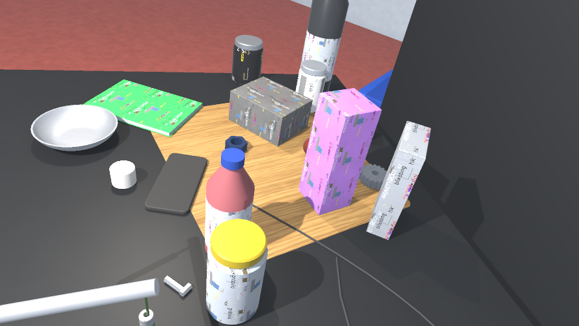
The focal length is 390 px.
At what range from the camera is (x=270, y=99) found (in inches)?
32.57

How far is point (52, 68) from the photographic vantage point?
238.7 cm

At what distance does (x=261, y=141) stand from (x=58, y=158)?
1.246 feet

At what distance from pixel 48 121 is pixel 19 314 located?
0.59 meters

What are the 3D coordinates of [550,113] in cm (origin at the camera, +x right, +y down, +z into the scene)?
(49.4, -9.3, 73.1)

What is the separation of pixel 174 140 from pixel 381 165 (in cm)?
43.5

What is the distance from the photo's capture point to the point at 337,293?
55.8 centimetres

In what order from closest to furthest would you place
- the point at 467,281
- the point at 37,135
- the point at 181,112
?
1. the point at 467,281
2. the point at 37,135
3. the point at 181,112

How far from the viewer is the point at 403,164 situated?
567mm

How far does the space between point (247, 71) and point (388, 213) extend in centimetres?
54.5

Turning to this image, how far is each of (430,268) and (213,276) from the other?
0.36 metres

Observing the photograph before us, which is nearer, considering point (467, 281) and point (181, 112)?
point (467, 281)

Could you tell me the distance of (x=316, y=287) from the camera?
561 mm

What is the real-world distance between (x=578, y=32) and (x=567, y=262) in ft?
1.36

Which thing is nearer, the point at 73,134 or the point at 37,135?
the point at 37,135

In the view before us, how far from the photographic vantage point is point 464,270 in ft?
2.06

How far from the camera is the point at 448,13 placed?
0.97 meters

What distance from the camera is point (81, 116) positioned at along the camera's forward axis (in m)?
0.78

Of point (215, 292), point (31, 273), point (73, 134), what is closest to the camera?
point (215, 292)

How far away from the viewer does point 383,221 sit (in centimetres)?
63.7

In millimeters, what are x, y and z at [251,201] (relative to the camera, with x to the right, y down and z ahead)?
(-51, 52, 524)

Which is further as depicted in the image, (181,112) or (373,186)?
(181,112)

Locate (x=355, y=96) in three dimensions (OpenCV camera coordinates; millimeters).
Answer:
(103, -105, 608)
